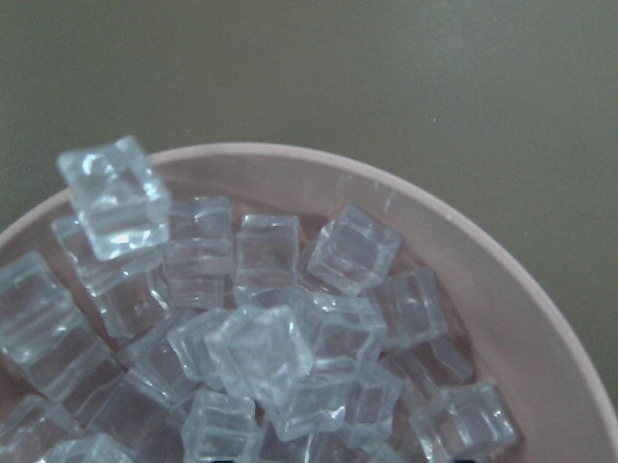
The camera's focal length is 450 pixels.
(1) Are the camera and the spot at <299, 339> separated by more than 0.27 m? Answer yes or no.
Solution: No
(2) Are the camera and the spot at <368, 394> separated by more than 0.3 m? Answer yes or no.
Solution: No
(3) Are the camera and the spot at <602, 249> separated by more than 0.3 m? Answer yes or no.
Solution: No
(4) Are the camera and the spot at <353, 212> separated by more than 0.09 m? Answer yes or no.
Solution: Yes
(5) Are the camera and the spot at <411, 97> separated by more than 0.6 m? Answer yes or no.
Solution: No
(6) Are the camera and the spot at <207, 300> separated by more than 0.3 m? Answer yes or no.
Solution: No
